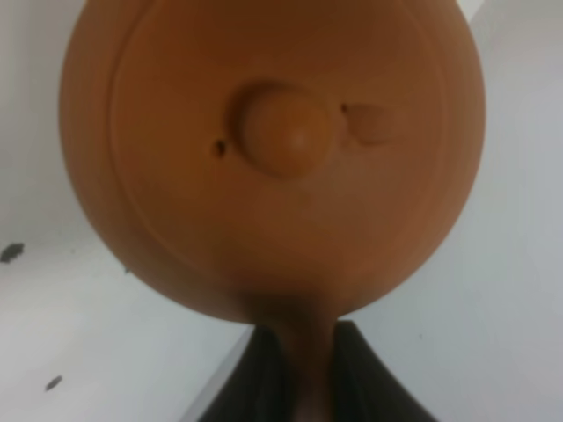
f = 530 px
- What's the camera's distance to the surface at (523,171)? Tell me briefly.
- I'd say 398 mm.
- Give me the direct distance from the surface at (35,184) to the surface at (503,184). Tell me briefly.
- Somewhere around 333 mm.
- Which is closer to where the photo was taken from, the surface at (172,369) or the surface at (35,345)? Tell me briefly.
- The surface at (35,345), by the look of it.
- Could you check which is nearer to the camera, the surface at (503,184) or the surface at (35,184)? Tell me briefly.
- That's the surface at (35,184).
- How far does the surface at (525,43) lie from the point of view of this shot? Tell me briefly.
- About 393 mm from the camera.
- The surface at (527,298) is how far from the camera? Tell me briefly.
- The depth is 411 mm.
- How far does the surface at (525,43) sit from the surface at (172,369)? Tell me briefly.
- That's roughly 357 mm.
